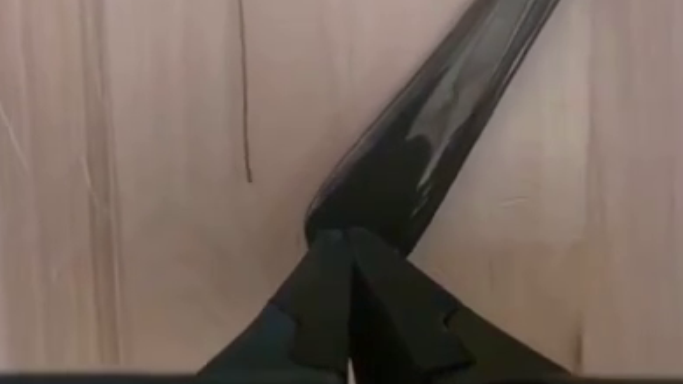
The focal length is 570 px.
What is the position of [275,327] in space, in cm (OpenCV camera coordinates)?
(-0.8, 1.6, 6.9)

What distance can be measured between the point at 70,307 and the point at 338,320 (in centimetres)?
5.1

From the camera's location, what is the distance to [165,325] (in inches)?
3.81

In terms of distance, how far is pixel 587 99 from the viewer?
0.10 m

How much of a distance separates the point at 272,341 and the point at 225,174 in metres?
0.04

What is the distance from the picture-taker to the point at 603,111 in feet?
0.33

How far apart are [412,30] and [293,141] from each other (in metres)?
0.03

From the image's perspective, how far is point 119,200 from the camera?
3.65 inches

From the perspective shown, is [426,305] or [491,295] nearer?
[426,305]

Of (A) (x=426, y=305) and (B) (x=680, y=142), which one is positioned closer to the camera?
(A) (x=426, y=305)

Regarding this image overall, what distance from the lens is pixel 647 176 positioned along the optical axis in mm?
103

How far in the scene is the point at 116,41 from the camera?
0.09m

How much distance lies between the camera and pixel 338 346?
67 millimetres

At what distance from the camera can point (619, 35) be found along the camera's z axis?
9.9cm

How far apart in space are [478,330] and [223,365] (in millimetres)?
32

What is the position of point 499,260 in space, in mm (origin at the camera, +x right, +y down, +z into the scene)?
(27, 12, 103)

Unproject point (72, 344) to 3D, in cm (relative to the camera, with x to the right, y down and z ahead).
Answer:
(-4.7, 2.7, 9.6)

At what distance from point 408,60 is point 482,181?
0.96 inches

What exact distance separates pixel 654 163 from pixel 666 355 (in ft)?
0.12

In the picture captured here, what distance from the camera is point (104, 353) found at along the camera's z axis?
0.10 metres

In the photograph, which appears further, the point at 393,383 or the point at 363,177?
the point at 363,177
